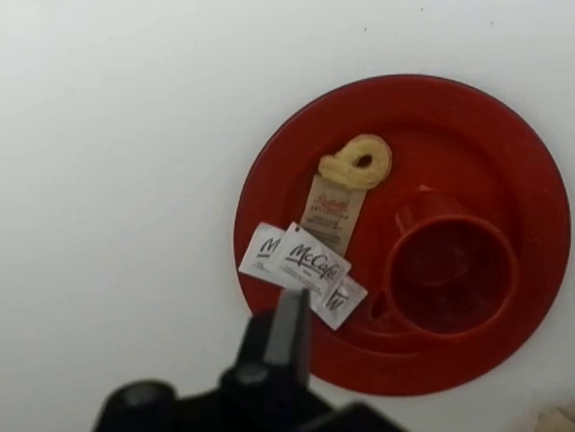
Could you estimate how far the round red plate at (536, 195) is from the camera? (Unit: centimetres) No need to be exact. ~45 centimetres
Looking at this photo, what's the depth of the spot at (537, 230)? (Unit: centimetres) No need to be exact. ~46 centimetres
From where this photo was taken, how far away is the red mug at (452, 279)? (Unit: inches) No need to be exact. ~19 inches
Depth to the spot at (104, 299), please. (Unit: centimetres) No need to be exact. ~53 centimetres
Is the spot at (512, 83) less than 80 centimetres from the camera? Yes
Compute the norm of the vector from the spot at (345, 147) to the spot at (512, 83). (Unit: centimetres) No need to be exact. ~13 centimetres
